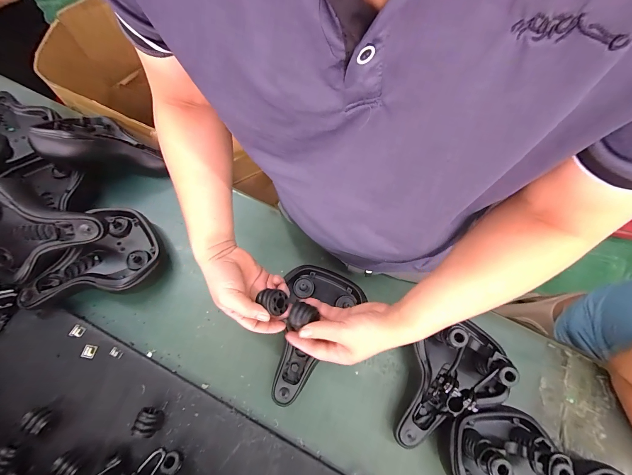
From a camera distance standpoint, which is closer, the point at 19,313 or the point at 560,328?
the point at 19,313

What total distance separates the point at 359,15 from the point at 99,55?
109.0 centimetres

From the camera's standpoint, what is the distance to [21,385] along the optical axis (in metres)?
0.491

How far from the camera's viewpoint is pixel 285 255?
25.17 inches

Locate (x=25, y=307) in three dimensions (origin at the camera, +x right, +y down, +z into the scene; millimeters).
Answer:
(-533, 128, 518)

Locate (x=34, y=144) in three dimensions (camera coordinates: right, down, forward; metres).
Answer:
(-0.540, -0.178, 0.541)

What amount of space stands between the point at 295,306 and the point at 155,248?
1.129ft

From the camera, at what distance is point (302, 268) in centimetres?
57.7

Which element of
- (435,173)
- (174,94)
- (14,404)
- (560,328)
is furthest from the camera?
(560,328)

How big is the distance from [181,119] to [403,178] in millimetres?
281

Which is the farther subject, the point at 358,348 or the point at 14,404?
the point at 14,404

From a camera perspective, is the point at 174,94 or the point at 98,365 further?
the point at 98,365

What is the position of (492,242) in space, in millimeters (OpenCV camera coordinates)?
(196, 6, 313)

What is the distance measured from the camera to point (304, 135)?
0.245 meters

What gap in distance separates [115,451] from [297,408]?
307mm

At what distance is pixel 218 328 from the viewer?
1.887 ft

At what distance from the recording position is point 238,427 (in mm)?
498

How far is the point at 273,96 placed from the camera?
20.9cm

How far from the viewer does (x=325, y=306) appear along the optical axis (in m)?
0.434

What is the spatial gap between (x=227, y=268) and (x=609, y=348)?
91.4 cm

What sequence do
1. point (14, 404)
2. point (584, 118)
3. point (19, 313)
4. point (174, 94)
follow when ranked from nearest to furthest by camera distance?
point (584, 118), point (174, 94), point (14, 404), point (19, 313)

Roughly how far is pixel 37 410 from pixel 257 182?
693 mm

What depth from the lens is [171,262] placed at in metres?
0.613
